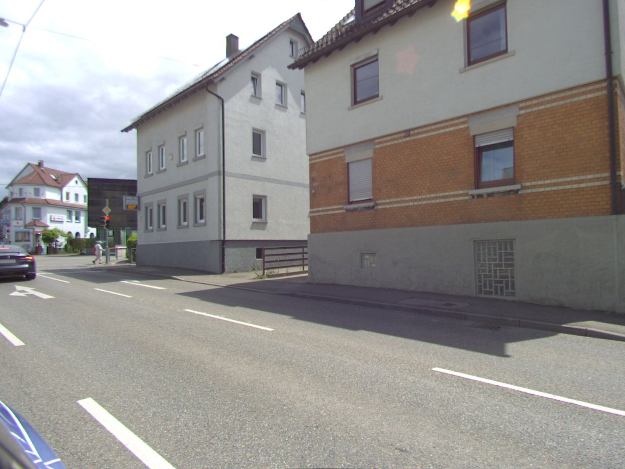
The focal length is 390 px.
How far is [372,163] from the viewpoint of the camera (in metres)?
11.5

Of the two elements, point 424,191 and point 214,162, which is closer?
point 424,191

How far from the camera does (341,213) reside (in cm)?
1236

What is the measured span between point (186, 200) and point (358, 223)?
11.3 metres

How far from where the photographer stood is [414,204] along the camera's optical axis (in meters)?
10.5

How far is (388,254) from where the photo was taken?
10998 millimetres

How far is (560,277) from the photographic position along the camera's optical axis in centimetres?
793

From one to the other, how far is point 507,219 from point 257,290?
7.31 meters

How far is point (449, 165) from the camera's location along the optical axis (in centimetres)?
976

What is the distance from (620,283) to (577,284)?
72 centimetres

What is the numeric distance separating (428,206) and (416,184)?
2.29 feet

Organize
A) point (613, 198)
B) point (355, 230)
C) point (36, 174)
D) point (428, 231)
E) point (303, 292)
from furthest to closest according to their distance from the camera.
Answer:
point (36, 174), point (355, 230), point (303, 292), point (428, 231), point (613, 198)

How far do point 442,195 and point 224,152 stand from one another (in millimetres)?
10868

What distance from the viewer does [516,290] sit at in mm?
8692

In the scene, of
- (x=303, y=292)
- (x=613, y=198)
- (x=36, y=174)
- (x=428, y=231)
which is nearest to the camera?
(x=613, y=198)

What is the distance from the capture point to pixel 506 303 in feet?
27.1

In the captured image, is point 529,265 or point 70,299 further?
point 70,299

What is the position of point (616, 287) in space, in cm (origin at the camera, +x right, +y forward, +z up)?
(587, 726, -100)

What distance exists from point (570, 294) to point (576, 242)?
106 cm

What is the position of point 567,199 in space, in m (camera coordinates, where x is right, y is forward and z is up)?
(5.34, 7.91, 0.72)

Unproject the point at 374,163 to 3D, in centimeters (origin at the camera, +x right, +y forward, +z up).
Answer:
(186, 1147, 204)

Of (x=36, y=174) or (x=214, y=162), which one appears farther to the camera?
(x=36, y=174)

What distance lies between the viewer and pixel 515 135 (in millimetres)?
8764
